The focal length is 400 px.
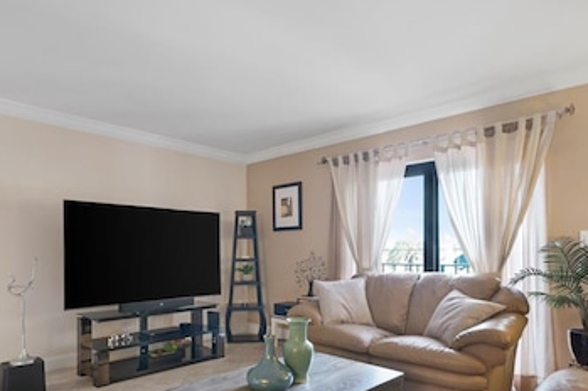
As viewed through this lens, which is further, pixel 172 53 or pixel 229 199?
pixel 229 199

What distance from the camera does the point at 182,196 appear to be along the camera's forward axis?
475 cm

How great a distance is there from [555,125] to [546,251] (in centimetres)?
100

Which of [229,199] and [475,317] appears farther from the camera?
[229,199]

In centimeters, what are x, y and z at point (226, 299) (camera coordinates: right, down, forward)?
(-90, 138, 507)

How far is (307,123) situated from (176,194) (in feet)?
5.71

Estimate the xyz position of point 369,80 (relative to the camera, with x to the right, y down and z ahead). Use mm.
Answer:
(577, -882, 3294)

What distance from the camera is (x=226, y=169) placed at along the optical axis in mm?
5352

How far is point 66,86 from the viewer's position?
3186mm

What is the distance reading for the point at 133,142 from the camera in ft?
14.3

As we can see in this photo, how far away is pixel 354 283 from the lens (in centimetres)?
376

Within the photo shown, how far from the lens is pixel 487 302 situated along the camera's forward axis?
291 cm

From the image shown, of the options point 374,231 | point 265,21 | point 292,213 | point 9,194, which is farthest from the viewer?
point 292,213

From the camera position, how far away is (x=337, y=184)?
4.50 meters

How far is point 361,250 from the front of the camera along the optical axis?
423cm

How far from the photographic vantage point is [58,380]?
3.22 meters

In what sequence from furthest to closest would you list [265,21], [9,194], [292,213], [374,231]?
[292,213]
[374,231]
[9,194]
[265,21]

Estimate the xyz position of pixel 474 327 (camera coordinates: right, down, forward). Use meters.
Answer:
(1.20, 0.90, 2.68)

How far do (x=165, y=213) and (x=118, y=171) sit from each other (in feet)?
2.26

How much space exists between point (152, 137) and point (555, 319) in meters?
4.18

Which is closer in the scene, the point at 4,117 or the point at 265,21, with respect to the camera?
the point at 265,21

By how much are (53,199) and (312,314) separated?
2657 millimetres

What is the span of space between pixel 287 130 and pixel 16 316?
3.20m
